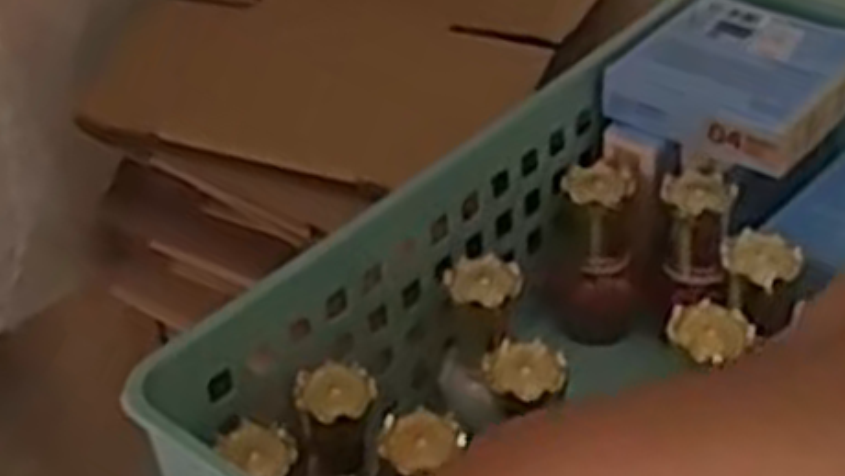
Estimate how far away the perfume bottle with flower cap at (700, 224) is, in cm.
44.5
